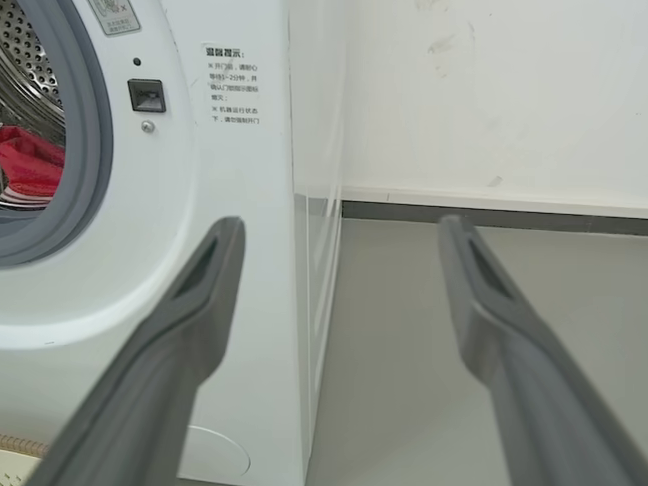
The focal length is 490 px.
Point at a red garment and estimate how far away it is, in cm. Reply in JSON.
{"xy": [32, 157], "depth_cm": 50.4}
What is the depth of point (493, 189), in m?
0.99
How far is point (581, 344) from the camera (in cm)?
76.9
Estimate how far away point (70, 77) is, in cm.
32.7
